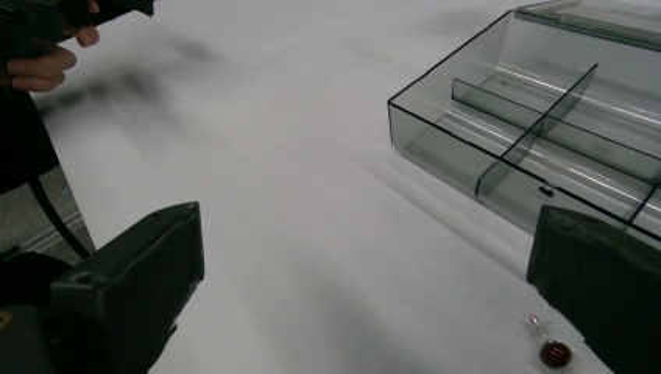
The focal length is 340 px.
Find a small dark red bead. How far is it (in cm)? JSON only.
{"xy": [554, 352], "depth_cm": 13.5}
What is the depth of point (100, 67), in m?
0.404
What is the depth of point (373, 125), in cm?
24.6
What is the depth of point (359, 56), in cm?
30.6
